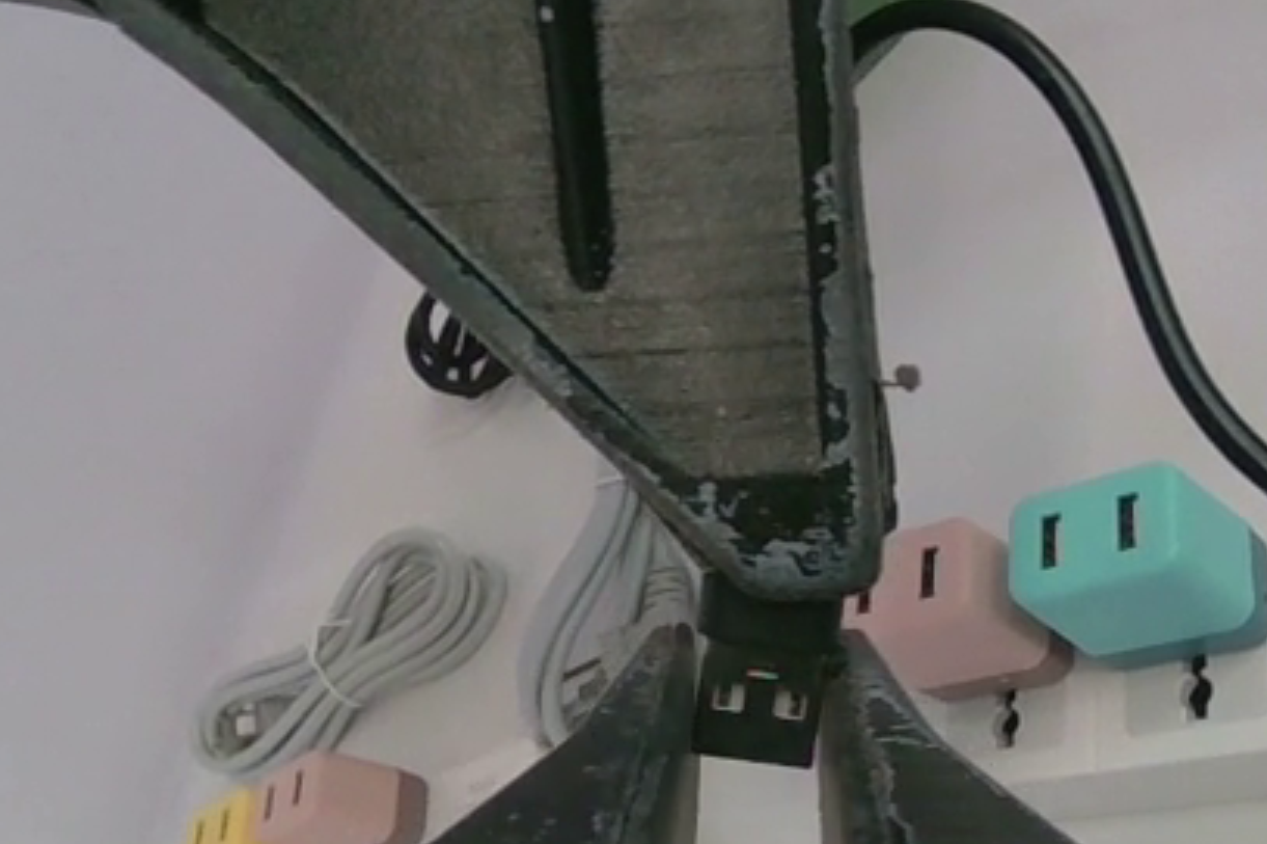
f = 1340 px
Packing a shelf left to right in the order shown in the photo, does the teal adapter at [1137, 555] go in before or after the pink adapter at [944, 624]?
after
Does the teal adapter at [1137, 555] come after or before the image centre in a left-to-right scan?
after
